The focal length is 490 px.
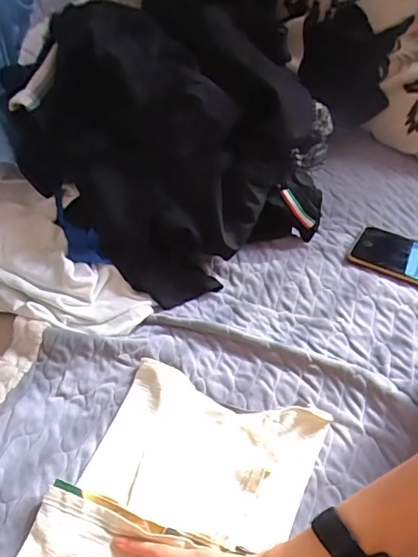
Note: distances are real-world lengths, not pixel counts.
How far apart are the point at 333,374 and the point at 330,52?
1.814 feet

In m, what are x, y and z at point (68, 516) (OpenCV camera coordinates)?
(-0.133, 0.223, 0.429)

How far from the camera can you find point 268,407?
52.5 cm

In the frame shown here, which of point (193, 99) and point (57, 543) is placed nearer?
point (57, 543)

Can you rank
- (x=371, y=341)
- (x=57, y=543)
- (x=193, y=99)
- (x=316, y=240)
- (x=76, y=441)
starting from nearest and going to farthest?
1. (x=57, y=543)
2. (x=76, y=441)
3. (x=371, y=341)
4. (x=193, y=99)
5. (x=316, y=240)

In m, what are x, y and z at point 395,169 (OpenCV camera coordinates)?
(0.303, -0.168, 0.830)

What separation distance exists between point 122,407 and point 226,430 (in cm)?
12.0

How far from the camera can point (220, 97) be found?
2.229 feet

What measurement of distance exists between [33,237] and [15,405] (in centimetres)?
25.5

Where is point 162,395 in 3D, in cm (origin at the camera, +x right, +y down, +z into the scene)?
(-5.1, 13.0, 52.4)

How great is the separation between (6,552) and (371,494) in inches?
13.11

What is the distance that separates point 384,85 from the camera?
2.812 feet

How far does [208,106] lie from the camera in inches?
26.09

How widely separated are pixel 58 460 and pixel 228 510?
18.5 centimetres

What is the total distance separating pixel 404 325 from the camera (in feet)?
1.964

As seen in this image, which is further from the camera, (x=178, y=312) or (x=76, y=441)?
(x=178, y=312)

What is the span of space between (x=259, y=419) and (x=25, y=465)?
0.248m

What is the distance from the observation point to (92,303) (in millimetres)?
629

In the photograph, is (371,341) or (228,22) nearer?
(371,341)

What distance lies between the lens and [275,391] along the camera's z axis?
1.767 ft

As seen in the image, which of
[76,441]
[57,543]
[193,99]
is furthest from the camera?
[193,99]

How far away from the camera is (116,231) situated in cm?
65.3

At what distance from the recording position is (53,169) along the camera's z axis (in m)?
0.684
